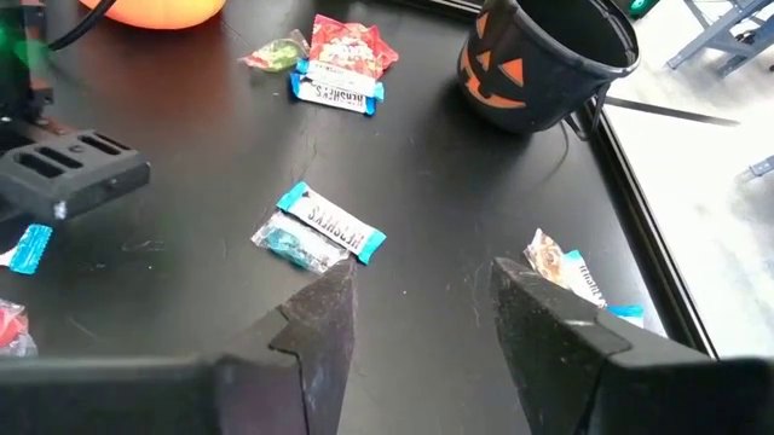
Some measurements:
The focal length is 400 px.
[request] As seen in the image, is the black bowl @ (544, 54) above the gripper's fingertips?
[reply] Yes.
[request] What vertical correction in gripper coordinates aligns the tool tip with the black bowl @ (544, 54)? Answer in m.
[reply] Go 0.068 m up.
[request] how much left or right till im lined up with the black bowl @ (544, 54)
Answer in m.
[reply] Roughly 0.141 m to the right.
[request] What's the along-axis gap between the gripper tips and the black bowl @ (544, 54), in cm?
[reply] It's 30.7 cm.
